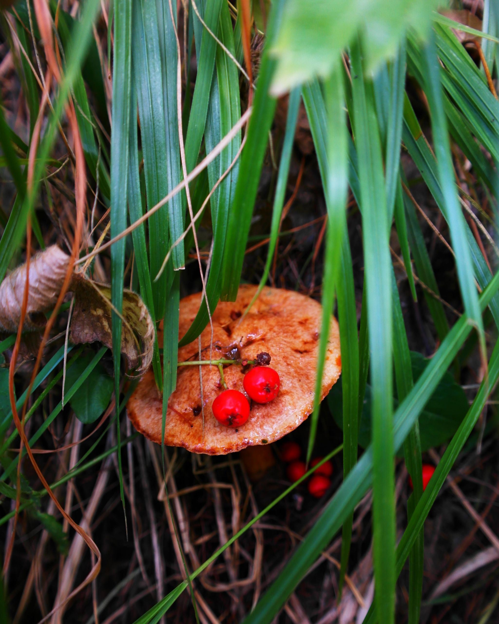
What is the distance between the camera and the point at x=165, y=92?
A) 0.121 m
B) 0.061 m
A
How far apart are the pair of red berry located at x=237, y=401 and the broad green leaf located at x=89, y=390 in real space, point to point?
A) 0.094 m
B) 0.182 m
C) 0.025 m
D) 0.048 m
D
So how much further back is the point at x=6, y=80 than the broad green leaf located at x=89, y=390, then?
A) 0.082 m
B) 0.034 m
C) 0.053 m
C
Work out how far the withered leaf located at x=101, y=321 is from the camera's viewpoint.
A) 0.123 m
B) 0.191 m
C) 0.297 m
A
